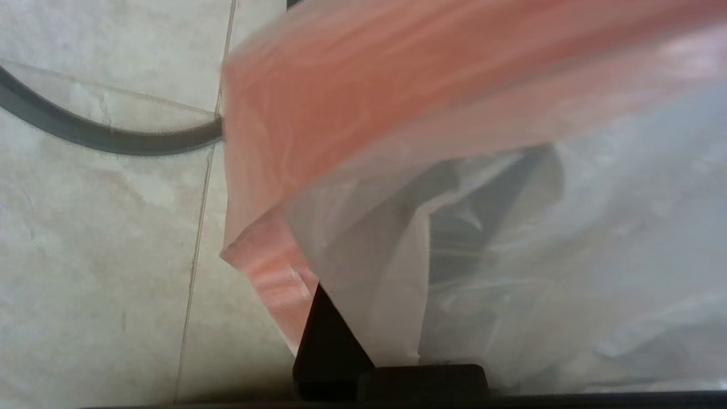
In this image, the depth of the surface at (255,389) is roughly 474 millimetres.
